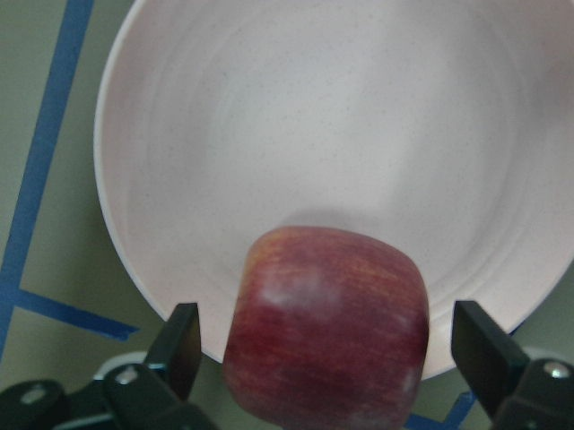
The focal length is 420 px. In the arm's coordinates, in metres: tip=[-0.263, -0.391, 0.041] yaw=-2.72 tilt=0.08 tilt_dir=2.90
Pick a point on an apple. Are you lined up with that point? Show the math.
Apple: pixel (327, 322)
Spot straight below the gripper: (324, 315)
Offset right in the image ≈ -0.002 m
Offset up in the image ≈ 0.012 m
Image right, in the arm's axes = (cos(yaw), sin(yaw)) = (cos(-2.72), sin(-2.72)) = (-0.912, -0.409)
Image up, in the arm's axes = (-sin(yaw), cos(yaw)) = (0.409, -0.912)
Move = offset right · image right + offset up · image up = -0.002 · (-0.912, -0.409) + 0.012 · (0.409, -0.912) = (0.007, -0.010) m
New position = tip + move = (-0.263, -0.391) + (0.007, -0.010) = (-0.256, -0.401) m
Length of the move = √(0.007² + (-0.010)²) = 0.012 m
Lined up (within 0.02 m)? 0.012 < 0.02, so yes
